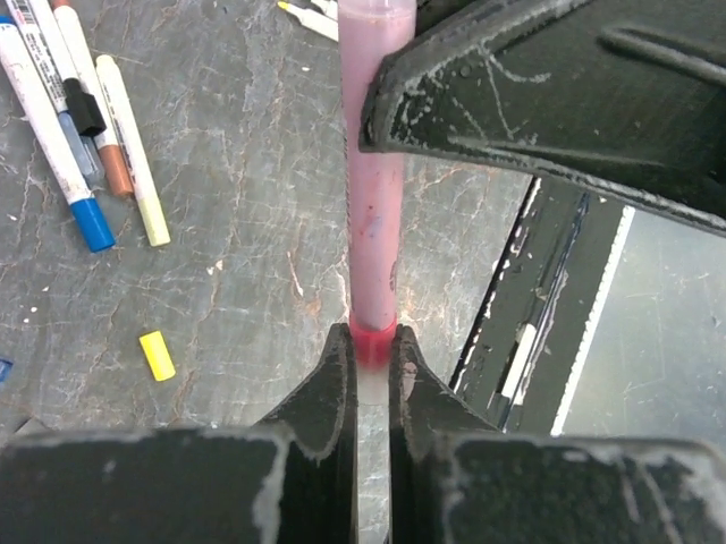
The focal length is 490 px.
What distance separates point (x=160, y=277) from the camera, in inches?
I'd estimate 12.9 in.
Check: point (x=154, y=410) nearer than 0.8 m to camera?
Yes.
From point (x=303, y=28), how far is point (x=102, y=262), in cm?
The distance is about 22.3 cm.
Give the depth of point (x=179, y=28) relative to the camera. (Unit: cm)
It's about 33.9 cm away.
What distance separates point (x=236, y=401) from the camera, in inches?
I'd estimate 13.5 in.
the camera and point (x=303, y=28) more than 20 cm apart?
Yes.
